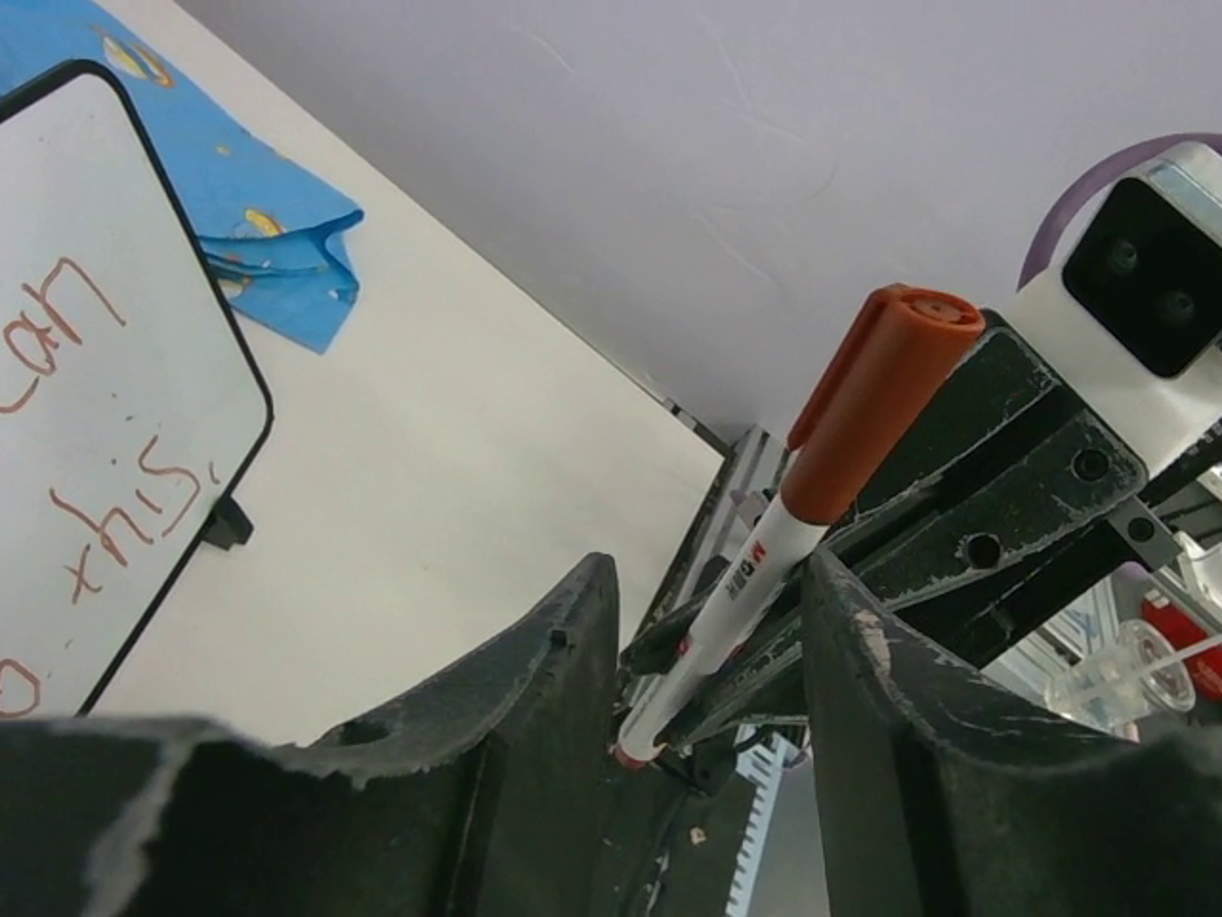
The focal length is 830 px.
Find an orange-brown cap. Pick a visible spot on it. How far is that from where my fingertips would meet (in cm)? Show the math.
Where the fingertips would meet: at (707, 564), depth ≈ 14.9 cm
Orange-brown cap: at (915, 329), depth ≈ 10.3 cm
Ahead = object depth − fingertip depth = 10.3 − 14.9 = -4.6 cm
Right of the fingertips ≈ 2.7 cm
Down from the fingertips ≈ -3.5 cm
Distance = √(ahead² + right² + down²) = √((-4.6)² + 2.7² + (-3.5)²) = 6.4 cm
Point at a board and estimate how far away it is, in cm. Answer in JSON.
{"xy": [83, 405], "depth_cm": 34.5}
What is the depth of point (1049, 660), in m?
0.96
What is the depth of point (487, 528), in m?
0.58
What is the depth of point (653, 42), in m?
0.69
